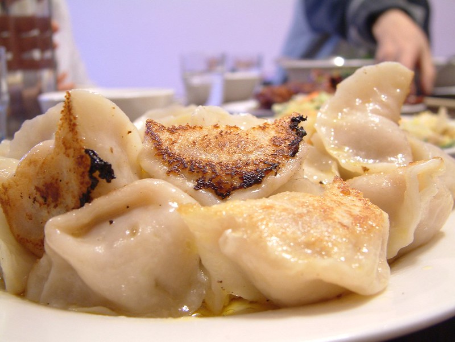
| depth of the small white bowl near x=120, y=98 | 48.0 centimeters |
| the point at x=15, y=60 or the point at x=272, y=161 in front | The point at x=272, y=161 |
| the pan-fried dumpling near x=291, y=246 ↔ the small white bowl near x=120, y=98 distance | 26.1 centimeters |
| the pan-fried dumpling near x=291, y=246 z-depth | 25.7 centimeters |
| camera depth of the point at x=57, y=197 | 27.9 centimeters |
| range to the point at x=221, y=132 | 29.4 centimeters |
| estimated 3D distance, the point at x=57, y=197 to the point at x=221, y=132 | 7.8 centimeters |
